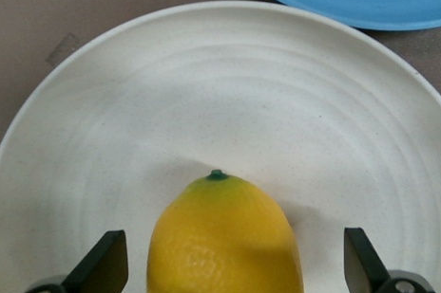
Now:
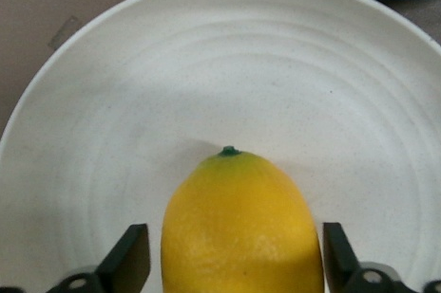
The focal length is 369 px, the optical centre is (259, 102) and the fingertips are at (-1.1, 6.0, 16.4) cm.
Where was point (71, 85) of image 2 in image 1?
[67, 103]
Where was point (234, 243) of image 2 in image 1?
[217, 269]
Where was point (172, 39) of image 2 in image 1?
[166, 61]
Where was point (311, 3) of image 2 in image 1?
[302, 32]
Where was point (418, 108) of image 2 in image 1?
[404, 136]
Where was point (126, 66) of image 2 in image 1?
[121, 85]
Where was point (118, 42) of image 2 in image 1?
[113, 62]
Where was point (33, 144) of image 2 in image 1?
[28, 158]
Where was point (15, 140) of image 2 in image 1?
[11, 155]
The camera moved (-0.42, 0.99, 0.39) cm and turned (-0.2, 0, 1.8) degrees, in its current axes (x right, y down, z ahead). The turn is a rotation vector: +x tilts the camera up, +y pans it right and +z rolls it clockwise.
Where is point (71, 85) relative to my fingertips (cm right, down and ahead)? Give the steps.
Same point in image 1: (67, 103)
Lens distortion: small
Corrected for the turn = (67, 103) rotated by (0.2, 0, -1.8) degrees = (67, 108)
Disparity in y = 108 - 85 = 23 px
Pixels from centre = 108 - 102 = 6 px
Depth = (focal length × move down - pixels from centre × move ahead) / disparity = (369 × 0.99 - 6 × 0.39) / 23 = (365.31 - 2.34) / 23 = 362.97 / 23 = 15.8 cm
Right of the camera = (x - centre x) × depth / focal length = (71 - 259) × 15.8 / 369 = -8.0 cm
Down from the camera = (y - centre y) × depth / focal length = (85 - 102) × 15.8 / 369 = -0.7 cm
Offset = (right, down, depth) - fingertips = (-8.0, -0.7, 15.8) - (-1.1, 6.0, 16.4) = (-6.9, -6.7, -0.6) cm
Would the fingertips close on that exact spot? no
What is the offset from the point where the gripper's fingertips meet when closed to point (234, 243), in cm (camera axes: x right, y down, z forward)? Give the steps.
Same point in image 1: (217, 269)
Lens distortion: small
Corrected for the turn = (217, 269) rotated by (0.2, 0, -1.8) degrees = (222, 269)
Disparity in y = 269 - 243 = 26 px
Pixels from centre = 269 - 102 = 167 px
Depth = (focal length × move down - pixels from centre × move ahead) / disparity = (369 × 0.99 - 167 × 0.39) / 26 = (365.31 - 65.13) / 26 = 300.18 / 26 = 11.5 cm
Right of the camera = (x - centre x) × depth / focal length = (234 - 259) × 11.5 / 369 = -0.8 cm
Down from the camera = (y - centre y) × depth / focal length = (243 - 102) × 11.5 / 369 = 4.4 cm
Offset = (right, down, depth) - fingertips = (-0.8, 4.4, 11.5) - (-1.1, 6.0, 16.4) = (0.3, -1.6, -4.9) cm
Would the fingertips close on that exact spot? no
